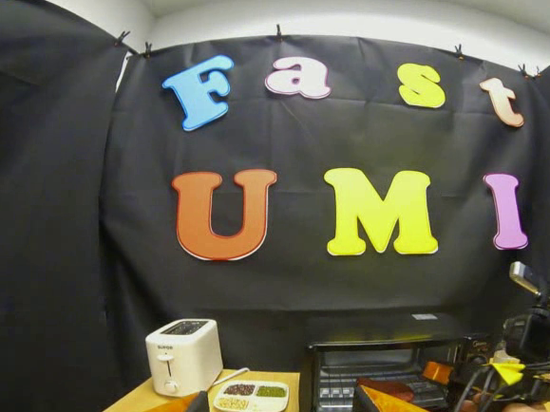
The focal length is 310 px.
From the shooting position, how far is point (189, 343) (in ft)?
1.665

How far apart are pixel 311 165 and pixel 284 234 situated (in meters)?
0.253

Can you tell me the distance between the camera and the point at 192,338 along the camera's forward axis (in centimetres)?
51.9

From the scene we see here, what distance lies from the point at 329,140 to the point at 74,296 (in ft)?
2.927

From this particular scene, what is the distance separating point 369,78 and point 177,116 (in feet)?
2.245

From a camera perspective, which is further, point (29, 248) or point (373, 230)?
point (373, 230)

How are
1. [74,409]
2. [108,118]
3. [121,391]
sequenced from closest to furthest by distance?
[74,409] → [121,391] → [108,118]

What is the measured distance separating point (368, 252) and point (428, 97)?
2.328ft

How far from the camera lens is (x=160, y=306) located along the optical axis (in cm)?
77.8

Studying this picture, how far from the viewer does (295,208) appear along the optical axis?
846 mm

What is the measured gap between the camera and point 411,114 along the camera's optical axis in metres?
0.925

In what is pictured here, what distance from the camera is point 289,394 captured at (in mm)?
494

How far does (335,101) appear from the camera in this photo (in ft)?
3.144

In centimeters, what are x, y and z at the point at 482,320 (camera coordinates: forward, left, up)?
(69.7, -62.9, -35.7)

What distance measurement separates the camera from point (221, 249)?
2.679ft

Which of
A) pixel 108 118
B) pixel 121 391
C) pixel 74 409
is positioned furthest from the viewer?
pixel 108 118

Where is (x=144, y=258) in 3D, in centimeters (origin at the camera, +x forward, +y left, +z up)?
(80.0, 37.4, -15.7)

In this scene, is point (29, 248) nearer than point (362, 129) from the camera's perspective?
Yes

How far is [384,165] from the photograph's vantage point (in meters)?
0.888

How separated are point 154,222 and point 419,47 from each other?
1265mm

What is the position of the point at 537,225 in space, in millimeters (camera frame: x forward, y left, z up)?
(750, -885, -15)

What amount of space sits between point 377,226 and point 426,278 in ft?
0.722
